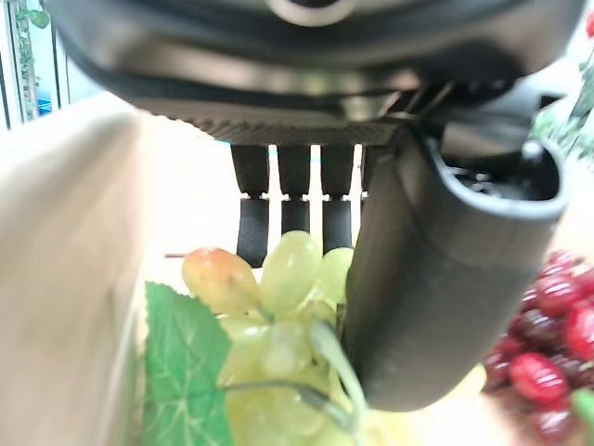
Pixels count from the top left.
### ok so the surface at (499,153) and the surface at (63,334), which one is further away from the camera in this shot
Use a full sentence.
From the camera's viewpoint, the farther of the surface at (499,153) and the surface at (63,334) is the surface at (63,334).

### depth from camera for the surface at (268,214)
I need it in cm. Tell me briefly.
The surface at (268,214) sits 13.8 centimetres from the camera.

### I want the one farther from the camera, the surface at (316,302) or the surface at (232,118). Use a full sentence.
Of the pair the surface at (316,302) and the surface at (232,118), the one farther out is the surface at (316,302).

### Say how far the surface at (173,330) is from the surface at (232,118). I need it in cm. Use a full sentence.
The distance from the surface at (173,330) to the surface at (232,118) is 8.9 centimetres.

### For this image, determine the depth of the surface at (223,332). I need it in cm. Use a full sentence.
The camera is separated from the surface at (223,332) by 10.1 centimetres.

